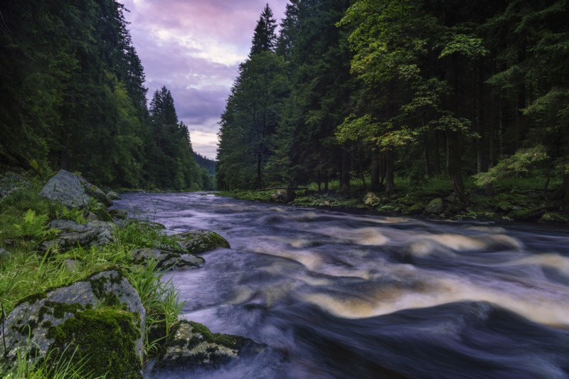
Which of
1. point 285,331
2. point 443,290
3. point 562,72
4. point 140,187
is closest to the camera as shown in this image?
point 285,331

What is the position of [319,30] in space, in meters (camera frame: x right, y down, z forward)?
(2.56, -11.52, 19.92)

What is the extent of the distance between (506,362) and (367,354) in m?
1.43

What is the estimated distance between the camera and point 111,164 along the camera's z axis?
91.8 feet

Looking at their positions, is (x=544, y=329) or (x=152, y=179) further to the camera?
(x=152, y=179)

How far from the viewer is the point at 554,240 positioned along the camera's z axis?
7750mm

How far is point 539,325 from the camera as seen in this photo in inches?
145

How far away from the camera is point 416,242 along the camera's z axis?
781cm

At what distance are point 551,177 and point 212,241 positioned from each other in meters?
15.7

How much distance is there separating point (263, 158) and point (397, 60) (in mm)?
19763

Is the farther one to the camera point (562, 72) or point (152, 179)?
point (152, 179)

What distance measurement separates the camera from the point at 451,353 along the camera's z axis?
3045 mm

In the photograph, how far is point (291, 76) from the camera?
29.5 meters

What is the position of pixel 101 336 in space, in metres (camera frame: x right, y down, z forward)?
(-1.31, 1.05, 1.96)

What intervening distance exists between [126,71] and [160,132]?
14.6m

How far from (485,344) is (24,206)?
8.52 m

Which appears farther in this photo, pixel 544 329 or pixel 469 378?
pixel 544 329

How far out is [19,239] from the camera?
4344mm

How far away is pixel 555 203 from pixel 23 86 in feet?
61.6

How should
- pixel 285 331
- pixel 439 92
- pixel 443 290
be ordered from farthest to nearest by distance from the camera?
pixel 439 92 > pixel 443 290 > pixel 285 331

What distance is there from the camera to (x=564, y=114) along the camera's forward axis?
8.29 metres

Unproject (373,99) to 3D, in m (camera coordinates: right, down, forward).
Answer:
(5.13, -5.19, 15.88)

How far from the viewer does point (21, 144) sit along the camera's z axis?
933 cm
